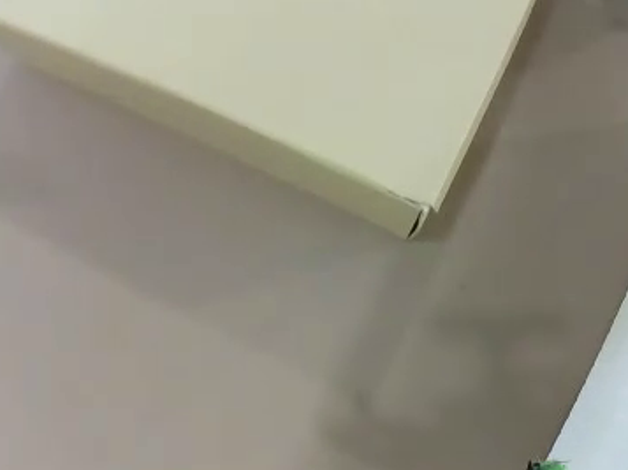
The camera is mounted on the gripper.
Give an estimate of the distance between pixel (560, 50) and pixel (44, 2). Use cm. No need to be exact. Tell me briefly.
The direct distance between pixel (560, 50) and pixel (44, 2) works out to 32 centimeters.
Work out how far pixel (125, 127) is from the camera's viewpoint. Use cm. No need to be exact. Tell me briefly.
The estimated depth of pixel (125, 127) from the camera is 46 centimeters.
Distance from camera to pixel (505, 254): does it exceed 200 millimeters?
yes
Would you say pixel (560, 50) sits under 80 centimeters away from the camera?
yes
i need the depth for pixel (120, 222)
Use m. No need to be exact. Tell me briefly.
Pixel (120, 222) lies at roughly 0.46 meters from the camera.
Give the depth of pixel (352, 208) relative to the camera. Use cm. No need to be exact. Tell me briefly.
Measured from the camera, pixel (352, 208) is 40 centimeters away.
